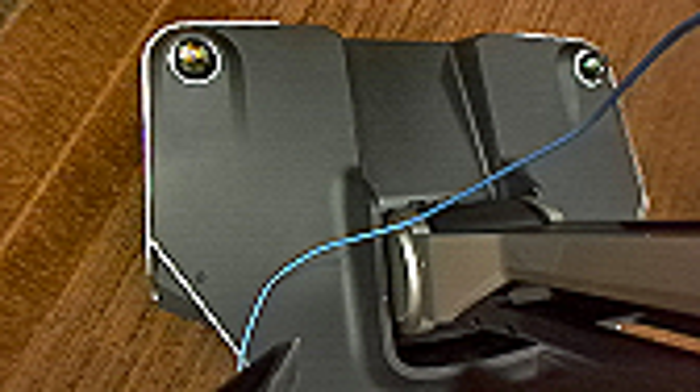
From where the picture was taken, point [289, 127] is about 0.432 m away.
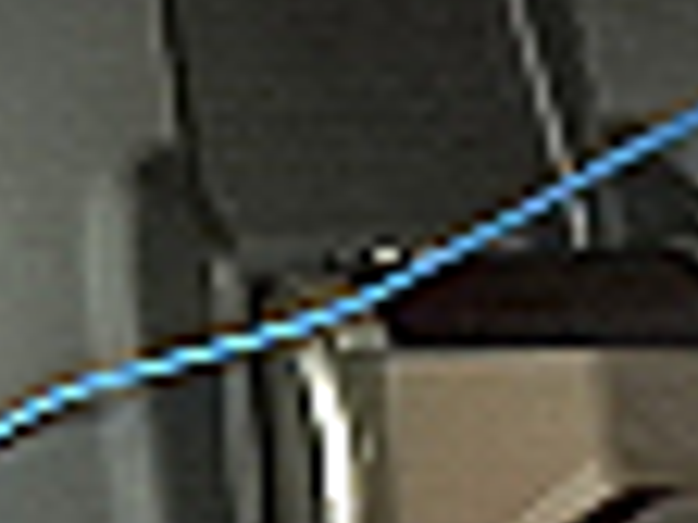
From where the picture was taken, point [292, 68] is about 0.487 m away.
